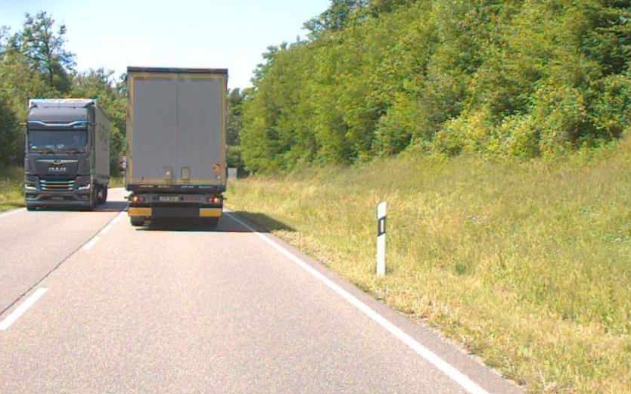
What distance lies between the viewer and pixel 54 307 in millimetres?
13482

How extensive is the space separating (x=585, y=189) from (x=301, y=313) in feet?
40.3

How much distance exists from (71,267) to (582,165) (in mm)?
14110

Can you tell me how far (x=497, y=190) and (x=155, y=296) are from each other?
55.0 ft

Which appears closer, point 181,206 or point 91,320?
point 91,320

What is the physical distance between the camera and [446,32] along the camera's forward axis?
1909 inches

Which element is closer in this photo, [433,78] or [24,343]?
[24,343]

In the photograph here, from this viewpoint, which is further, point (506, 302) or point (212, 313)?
point (506, 302)

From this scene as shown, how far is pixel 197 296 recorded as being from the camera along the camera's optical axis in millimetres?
14856

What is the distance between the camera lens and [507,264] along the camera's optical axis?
17.0 m

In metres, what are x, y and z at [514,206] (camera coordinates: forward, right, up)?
(25.08, 4.00, -0.18)

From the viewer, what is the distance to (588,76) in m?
31.2

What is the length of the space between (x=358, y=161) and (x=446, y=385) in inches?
2073

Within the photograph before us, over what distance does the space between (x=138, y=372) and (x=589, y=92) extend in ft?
77.3

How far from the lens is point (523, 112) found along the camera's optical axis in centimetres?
3715

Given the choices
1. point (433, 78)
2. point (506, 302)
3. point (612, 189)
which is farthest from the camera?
point (433, 78)

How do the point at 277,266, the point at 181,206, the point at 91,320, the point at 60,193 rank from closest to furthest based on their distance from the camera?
the point at 91,320 → the point at 277,266 → the point at 181,206 → the point at 60,193

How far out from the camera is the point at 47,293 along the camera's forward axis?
49.3 feet

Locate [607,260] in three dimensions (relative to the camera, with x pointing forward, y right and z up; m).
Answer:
(15.68, 3.64, -0.75)

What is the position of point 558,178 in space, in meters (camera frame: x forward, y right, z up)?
(27.64, 5.38, 0.41)

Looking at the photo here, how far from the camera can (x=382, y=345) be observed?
1101cm

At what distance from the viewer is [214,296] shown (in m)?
14.9

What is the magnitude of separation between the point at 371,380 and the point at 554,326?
4.15 metres
